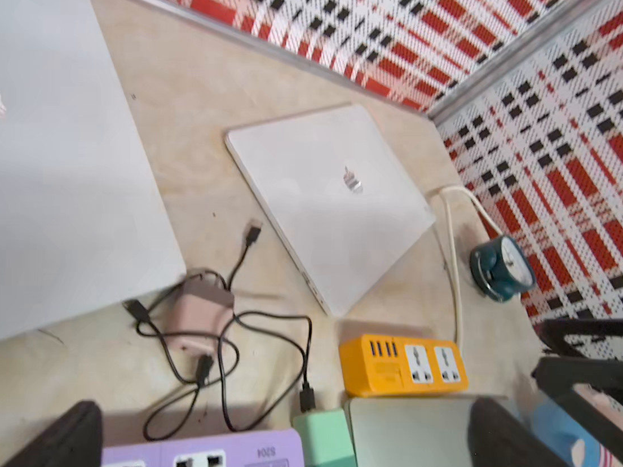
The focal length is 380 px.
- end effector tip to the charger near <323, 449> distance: 23 cm
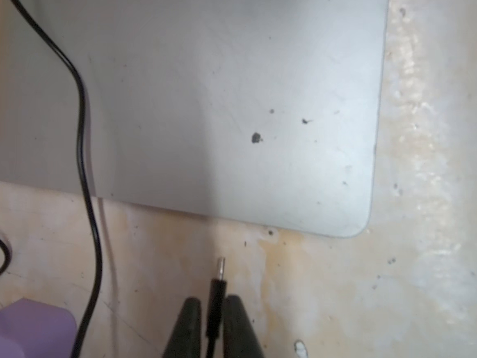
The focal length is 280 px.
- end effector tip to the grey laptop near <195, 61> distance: 9 cm
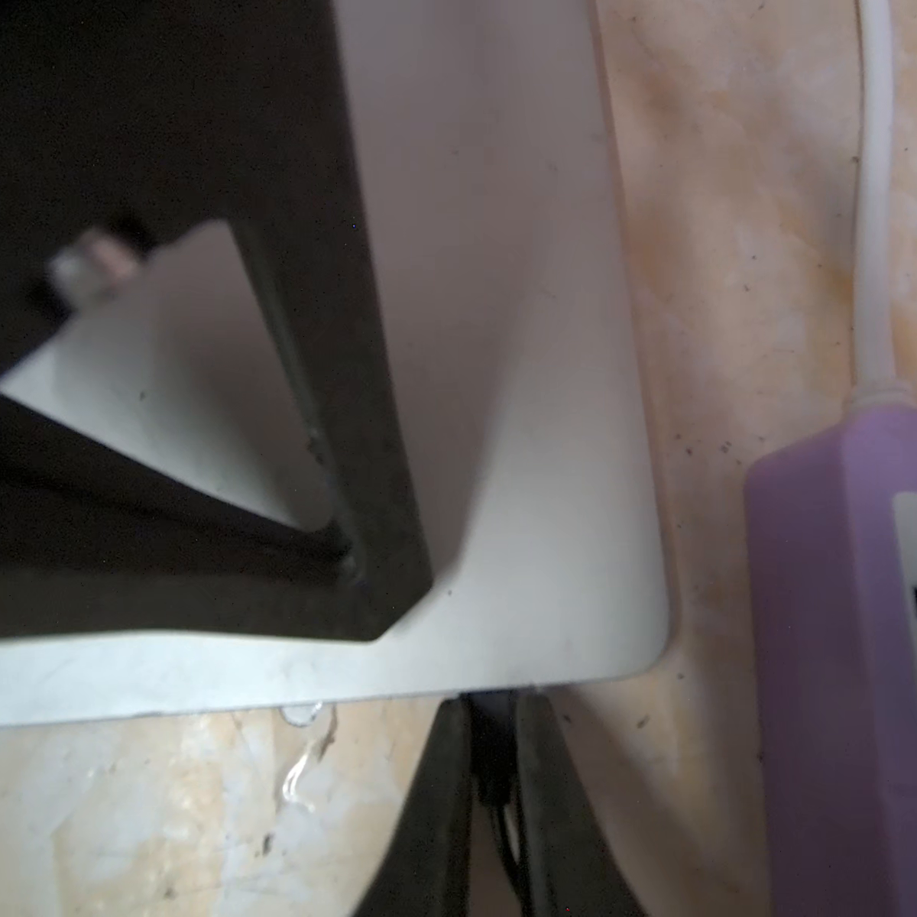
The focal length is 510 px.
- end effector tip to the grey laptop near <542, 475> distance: 5 cm
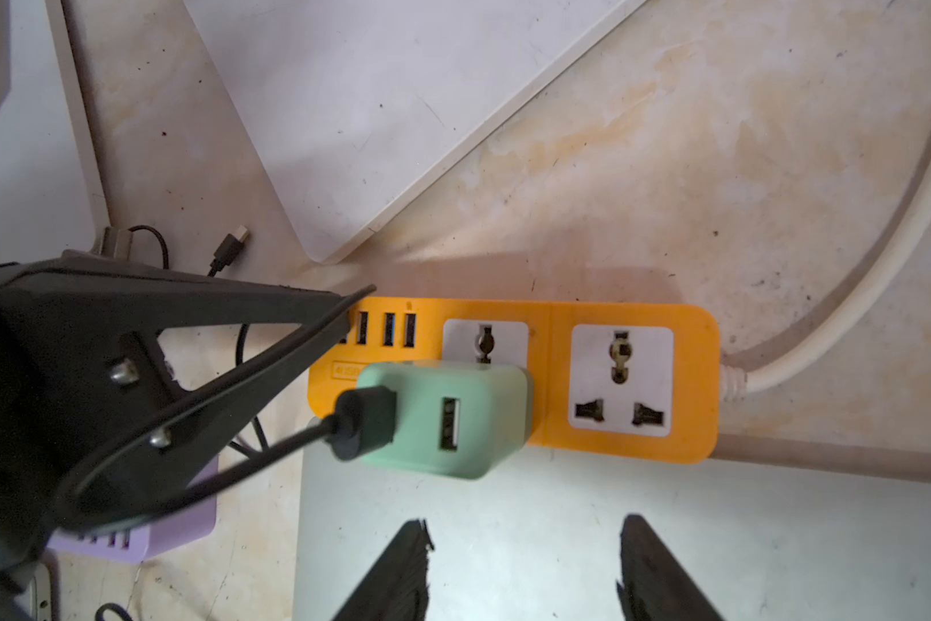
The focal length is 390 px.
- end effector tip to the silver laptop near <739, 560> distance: 9 cm
